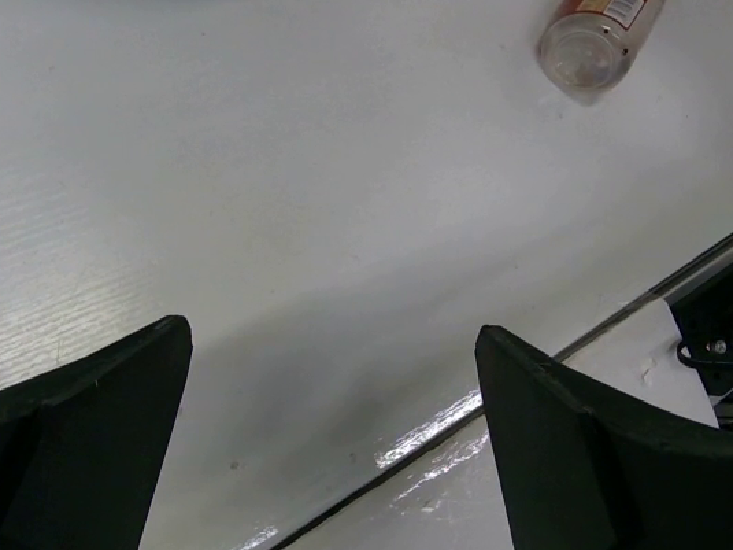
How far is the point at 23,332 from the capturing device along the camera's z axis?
0.239 metres

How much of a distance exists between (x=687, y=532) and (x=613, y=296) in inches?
13.22

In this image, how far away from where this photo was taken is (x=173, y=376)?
0.137m

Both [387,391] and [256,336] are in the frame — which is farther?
[387,391]

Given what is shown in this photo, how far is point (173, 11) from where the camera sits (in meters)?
0.284

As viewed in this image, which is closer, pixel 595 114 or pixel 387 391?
pixel 387 391

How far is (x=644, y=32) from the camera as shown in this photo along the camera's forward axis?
34.3 cm

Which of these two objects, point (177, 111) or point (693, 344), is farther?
point (693, 344)

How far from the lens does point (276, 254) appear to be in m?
0.287

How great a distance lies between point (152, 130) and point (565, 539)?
26.0cm

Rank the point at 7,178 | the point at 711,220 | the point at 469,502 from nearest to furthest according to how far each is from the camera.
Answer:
the point at 7,178, the point at 469,502, the point at 711,220

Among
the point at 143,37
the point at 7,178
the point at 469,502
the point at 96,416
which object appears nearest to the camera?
the point at 96,416

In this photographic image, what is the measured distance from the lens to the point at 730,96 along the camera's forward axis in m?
0.445

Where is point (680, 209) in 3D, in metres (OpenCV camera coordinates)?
(0.234, -0.049, 0.404)

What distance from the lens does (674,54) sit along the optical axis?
1.400 ft

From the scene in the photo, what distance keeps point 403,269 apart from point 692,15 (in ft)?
1.134

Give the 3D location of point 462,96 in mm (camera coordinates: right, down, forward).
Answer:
(61, -114, 346)

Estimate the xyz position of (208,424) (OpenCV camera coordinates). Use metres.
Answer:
(-0.078, 0.074, 0.262)

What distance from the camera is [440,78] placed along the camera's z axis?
341 millimetres

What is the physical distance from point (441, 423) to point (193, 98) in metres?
0.225

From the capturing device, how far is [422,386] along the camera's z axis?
0.307m

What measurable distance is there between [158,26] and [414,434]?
260 millimetres

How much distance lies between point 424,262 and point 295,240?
7.8cm
